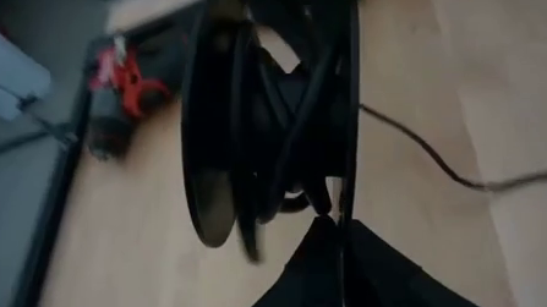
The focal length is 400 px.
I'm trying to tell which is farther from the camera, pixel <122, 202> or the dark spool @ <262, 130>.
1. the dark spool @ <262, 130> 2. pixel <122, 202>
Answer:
2. pixel <122, 202>
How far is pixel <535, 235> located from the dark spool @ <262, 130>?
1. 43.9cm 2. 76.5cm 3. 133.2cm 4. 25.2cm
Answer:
4. 25.2cm
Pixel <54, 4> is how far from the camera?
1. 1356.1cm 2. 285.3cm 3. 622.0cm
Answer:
2. 285.3cm
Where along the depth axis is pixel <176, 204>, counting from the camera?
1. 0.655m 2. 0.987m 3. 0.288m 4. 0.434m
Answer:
4. 0.434m
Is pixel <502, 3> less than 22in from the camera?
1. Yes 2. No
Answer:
1. Yes
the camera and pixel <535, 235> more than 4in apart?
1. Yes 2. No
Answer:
1. Yes
